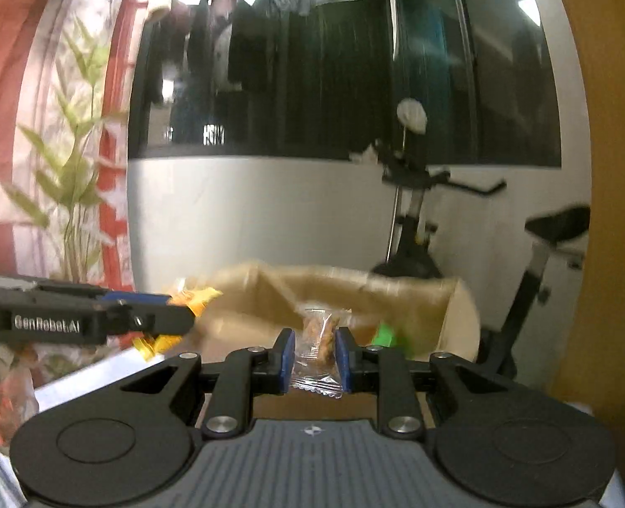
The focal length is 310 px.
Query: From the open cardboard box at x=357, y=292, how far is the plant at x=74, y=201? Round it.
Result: 28 inches.
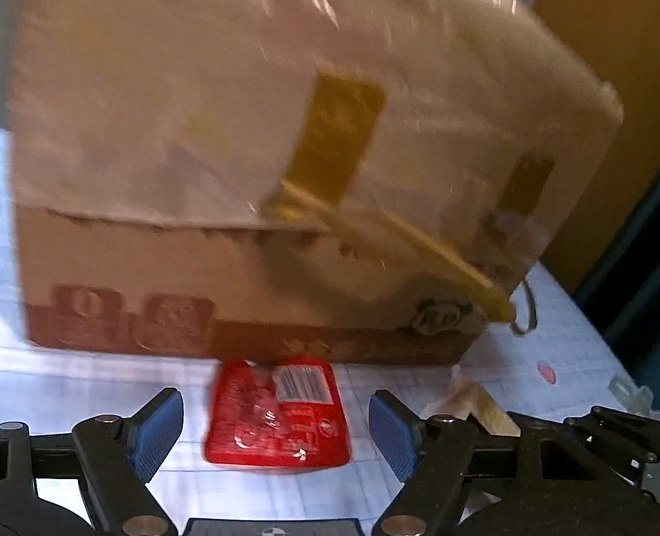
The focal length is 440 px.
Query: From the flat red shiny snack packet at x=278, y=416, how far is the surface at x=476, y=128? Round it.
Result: 7 inches.
